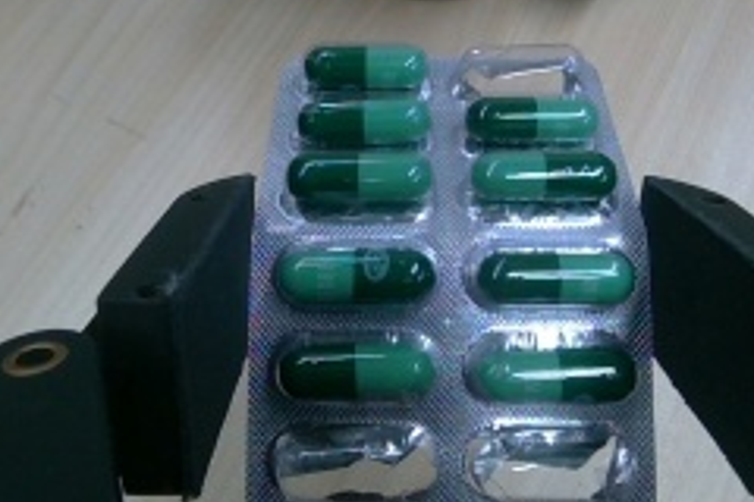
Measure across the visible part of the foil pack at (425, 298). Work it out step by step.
Actual span ≈ 4.9 cm
Opposite edges: (249, 298), (648, 298)
Apparent span = 648 - 249 = 399 px
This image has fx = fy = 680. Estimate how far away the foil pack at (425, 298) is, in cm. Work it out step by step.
Distance from the camera = focal length × actual span / apparent span = 680 × 4.9 / 399 = 8.4 cm
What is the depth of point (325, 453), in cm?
7.9
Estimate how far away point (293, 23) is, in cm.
27.9
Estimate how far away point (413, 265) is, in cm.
8.2
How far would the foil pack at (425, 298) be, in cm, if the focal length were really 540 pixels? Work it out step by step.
Distance from the camera = focal length × actual span / apparent span = 540 × 4.9 / 399 = 6.6 cm
